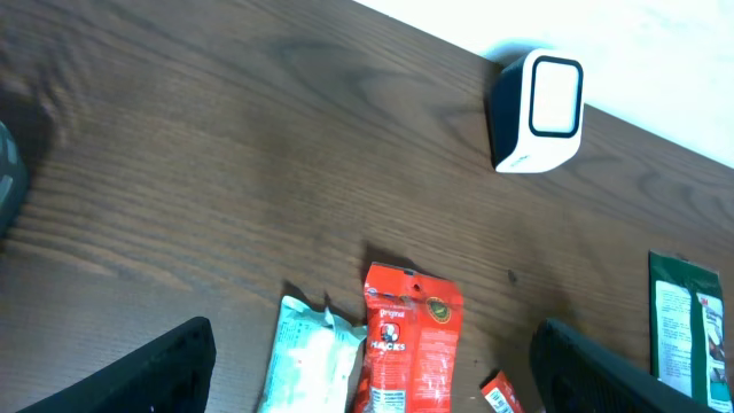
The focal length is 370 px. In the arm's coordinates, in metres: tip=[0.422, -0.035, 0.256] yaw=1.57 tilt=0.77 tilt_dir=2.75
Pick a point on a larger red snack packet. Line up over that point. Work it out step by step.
Larger red snack packet: pixel (414, 299)
Where the gripper would land: (265, 309)
Error right in the picture ≈ 0.134 m
Error up in the picture ≈ 0.010 m
Picture right, in the arm's axes = (cos(yaw), sin(yaw)) = (cos(1.57), sin(1.57)) = (0.001, 1.000)
Picture up, in the arm's axes = (-sin(yaw), cos(yaw)) = (-1.000, 0.001)
Move = error right · picture right + error up · picture up = 0.134 · (0.001, 1.000) + 0.010 · (-1.000, 0.001) = (-0.010, 0.134) m
New position = tip + move = (0.422, -0.035) + (-0.010, 0.134) = (0.412, 0.099) m
Distance to move = √((-0.010)² + 0.134²) = 0.134 m
Lined up already (within 0.02 m)? 0.134 ≥ 0.02, so no
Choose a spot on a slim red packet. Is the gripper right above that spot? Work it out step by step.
Slim red packet: pixel (498, 391)
Where the gripper would land: (265, 309)
Error right in the picture ≈ 0.247 m
Error up in the picture ≈ -0.085 m
Picture right, in the arm's axes = (cos(yaw), sin(yaw)) = (cos(1.57), sin(1.57)) = (0.001, 1.000)
Picture up, in the arm's axes = (-sin(yaw), cos(yaw)) = (-1.000, 0.001)
Move = error right · picture right + error up · picture up = 0.247 · (0.001, 1.000) + (-0.085) · (-1.000, 0.001) = (0.085, 0.247) m
New position = tip + move = (0.422, -0.035) + (0.085, 0.247) = (0.507, 0.212) m
Distance to move = √(0.085² + 0.247²) = 0.261 m
Lined up (within 0.02 m)? 0.261 ≥ 0.02, so no
